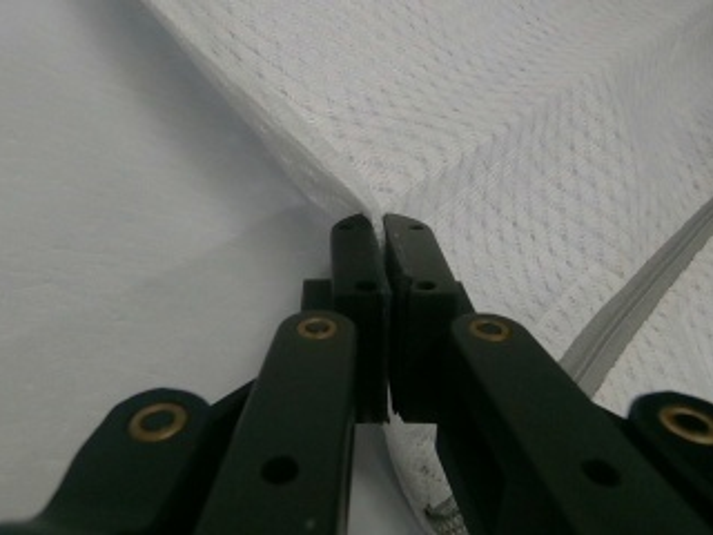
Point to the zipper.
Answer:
(694, 224)

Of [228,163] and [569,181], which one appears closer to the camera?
[228,163]

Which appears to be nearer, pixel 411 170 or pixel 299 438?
pixel 299 438

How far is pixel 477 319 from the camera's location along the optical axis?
7.8cm

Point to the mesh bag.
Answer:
(540, 123)

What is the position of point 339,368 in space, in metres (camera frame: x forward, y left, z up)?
(0.067, 0.002, -0.014)

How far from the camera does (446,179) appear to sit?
0.552ft

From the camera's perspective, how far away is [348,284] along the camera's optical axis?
85 mm

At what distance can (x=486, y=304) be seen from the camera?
0.162 m

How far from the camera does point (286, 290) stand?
0.127 meters

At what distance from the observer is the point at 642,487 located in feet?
0.163

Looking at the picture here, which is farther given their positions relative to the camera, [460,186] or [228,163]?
[460,186]

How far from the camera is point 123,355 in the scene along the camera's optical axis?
0.116 meters

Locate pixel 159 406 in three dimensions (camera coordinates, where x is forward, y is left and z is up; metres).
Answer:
(0.062, 0.026, -0.018)

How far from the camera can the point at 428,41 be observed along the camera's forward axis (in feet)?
0.583

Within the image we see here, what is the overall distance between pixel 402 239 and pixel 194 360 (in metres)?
0.063

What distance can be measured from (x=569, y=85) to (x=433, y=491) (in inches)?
6.54

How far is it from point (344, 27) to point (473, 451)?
14.6 cm

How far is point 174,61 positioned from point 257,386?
0.337 ft
